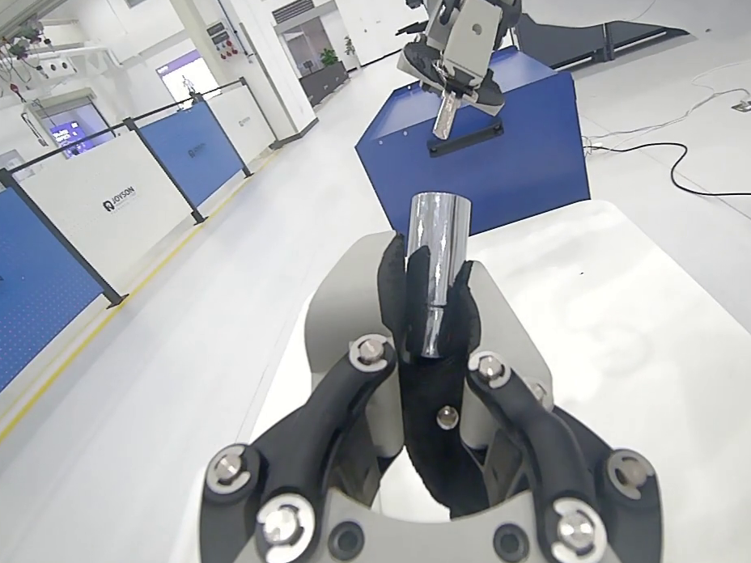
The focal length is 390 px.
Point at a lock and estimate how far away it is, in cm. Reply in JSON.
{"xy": [439, 277], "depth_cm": 11.6}
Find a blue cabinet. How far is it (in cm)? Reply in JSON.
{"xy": [485, 150], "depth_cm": 71.2}
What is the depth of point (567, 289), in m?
0.53
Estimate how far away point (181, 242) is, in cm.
370.7
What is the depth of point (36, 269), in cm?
243.2
